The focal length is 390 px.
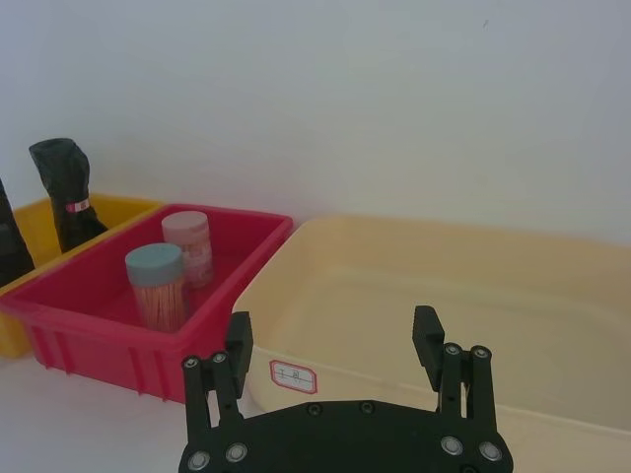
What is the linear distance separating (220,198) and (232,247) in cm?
6.6

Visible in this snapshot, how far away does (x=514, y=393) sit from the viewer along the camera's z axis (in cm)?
31.7

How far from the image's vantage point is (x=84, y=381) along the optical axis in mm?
325

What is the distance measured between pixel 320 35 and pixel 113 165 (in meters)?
0.330

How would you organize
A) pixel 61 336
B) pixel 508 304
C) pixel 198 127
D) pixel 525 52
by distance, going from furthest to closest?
pixel 198 127 → pixel 508 304 → pixel 525 52 → pixel 61 336

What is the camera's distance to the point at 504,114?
37.6 cm

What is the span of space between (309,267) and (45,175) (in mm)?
307

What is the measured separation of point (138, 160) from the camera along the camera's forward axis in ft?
1.679

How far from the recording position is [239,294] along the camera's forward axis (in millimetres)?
344

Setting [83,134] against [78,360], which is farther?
[83,134]

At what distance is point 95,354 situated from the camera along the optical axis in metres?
0.306

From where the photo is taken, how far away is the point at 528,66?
1.158 ft

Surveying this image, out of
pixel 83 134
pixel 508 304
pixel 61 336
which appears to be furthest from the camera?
pixel 83 134

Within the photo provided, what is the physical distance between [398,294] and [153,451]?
0.279 m

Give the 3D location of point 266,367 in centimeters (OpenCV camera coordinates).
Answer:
(-3.3, 8.5, 25.1)

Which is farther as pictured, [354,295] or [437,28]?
[354,295]

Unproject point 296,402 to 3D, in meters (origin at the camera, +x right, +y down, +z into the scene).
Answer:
(-0.014, 0.111, 0.258)

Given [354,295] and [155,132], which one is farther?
[155,132]

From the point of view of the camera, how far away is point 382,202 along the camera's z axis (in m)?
0.447

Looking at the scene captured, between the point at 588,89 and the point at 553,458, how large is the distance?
0.316 m

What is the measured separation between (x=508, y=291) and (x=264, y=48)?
374 mm

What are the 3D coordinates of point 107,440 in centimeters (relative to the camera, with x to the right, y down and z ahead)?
(-15.3, 14.9, 28.0)

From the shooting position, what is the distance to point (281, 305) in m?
0.382
